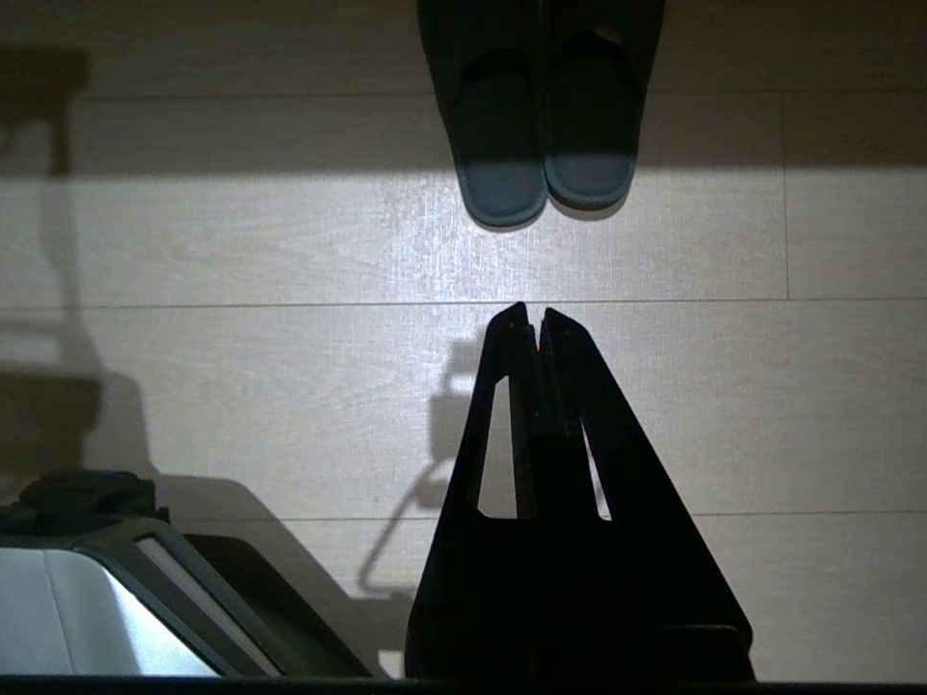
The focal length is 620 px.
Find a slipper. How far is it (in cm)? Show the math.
Location: (478, 32)
Endpoints: (441, 114), (537, 110)
Span in the image = √((537 − 441)² + (114 − 110)²) = 96 px
True span ≈ 8.7 cm
Depth = focal length × true span / span in the image = 620 × 8.7 / 96 = 56.2 cm
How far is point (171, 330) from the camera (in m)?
0.571
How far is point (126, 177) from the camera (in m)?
0.575
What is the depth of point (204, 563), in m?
0.397
